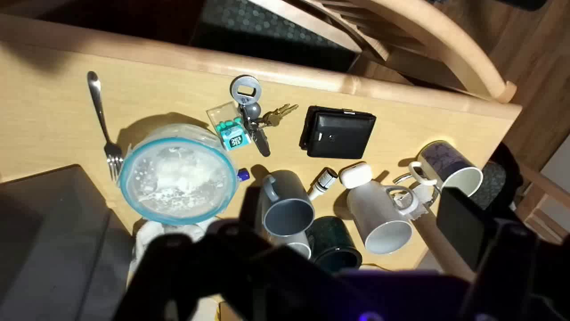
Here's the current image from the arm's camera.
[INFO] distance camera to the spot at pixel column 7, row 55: 0.407 m
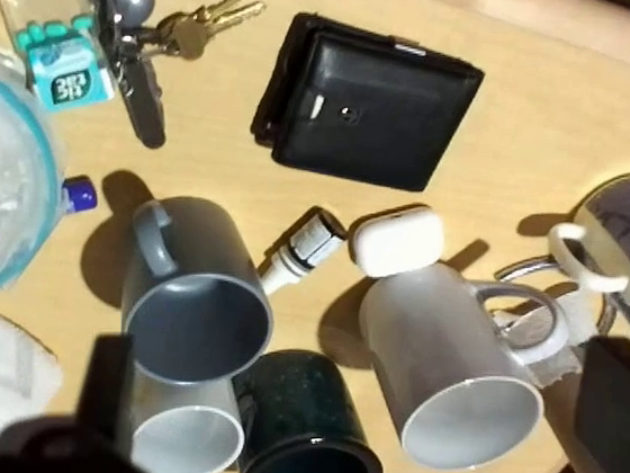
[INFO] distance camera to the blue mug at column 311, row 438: 0.562 m
